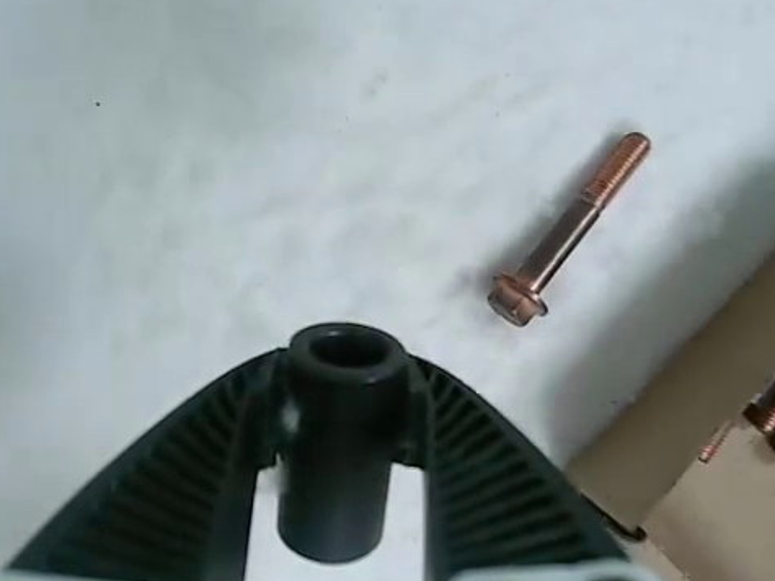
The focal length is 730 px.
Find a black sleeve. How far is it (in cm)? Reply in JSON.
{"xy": [341, 436], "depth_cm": 12.1}
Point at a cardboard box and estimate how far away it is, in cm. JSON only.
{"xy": [738, 508], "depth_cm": 25.3}
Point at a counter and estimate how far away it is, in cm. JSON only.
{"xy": [149, 69], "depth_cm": 23.0}
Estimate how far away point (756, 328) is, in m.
0.226
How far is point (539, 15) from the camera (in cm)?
24.0
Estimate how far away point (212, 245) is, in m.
0.233
